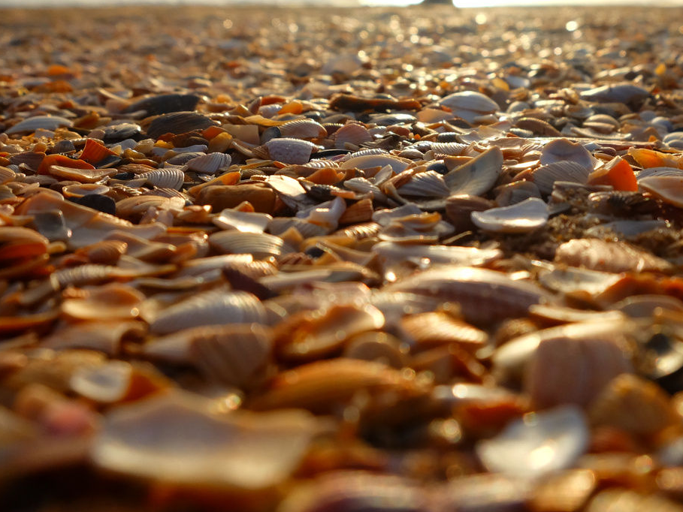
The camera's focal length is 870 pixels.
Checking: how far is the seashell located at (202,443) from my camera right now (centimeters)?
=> 13.8 cm
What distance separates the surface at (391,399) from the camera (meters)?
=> 0.157 m
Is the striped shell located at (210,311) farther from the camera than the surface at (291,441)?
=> yes
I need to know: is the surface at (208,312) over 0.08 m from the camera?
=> yes
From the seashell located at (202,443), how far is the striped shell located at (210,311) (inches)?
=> 2.2 in
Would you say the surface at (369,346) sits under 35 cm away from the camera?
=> yes
